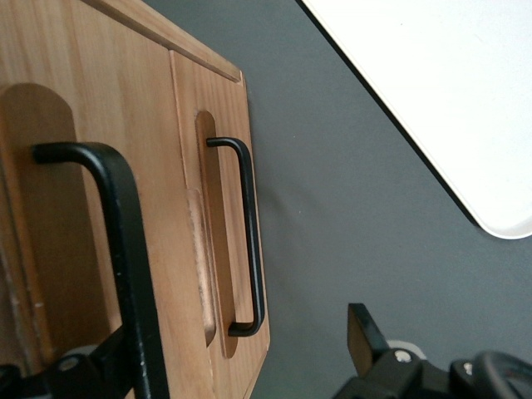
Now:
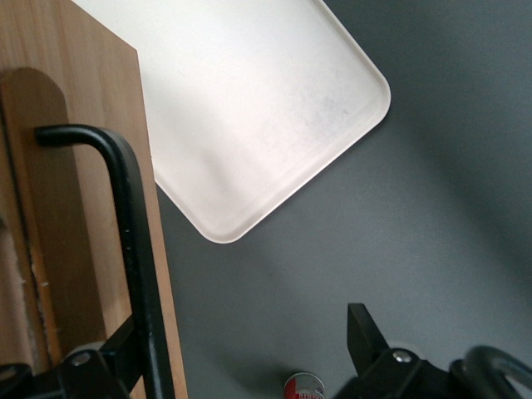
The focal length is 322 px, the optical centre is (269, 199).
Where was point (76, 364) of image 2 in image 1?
on the gripper
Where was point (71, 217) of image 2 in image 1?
moved
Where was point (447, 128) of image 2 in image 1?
out of view
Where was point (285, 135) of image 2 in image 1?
out of view
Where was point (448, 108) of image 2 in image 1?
out of view
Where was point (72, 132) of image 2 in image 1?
moved
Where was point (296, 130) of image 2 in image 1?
out of view
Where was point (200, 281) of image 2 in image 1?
[460, 279]
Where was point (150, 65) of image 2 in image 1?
[439, 28]
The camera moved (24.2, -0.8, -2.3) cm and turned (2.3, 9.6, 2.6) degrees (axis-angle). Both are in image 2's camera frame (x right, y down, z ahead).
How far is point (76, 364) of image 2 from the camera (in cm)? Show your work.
In image 1: it moves with the camera, so can't triangulate
Depth ≈ 9.5 cm
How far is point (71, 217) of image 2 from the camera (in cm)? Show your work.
In image 1: it moved, so can't triangulate
Depth ≈ 13.7 cm
